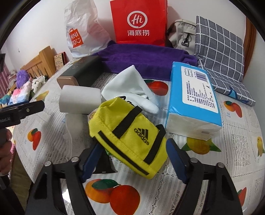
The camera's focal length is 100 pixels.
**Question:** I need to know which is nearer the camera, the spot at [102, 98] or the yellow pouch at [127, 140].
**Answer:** the yellow pouch at [127, 140]

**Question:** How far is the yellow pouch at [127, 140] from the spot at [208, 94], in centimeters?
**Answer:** 14.8 centimeters

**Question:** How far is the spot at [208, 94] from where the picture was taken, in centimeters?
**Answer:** 13.8 centimeters

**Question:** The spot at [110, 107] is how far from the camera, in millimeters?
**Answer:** 109 millimeters

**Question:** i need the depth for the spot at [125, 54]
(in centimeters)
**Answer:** 37.4 centimeters

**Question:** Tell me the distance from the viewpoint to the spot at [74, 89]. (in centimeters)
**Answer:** 16.5 centimeters

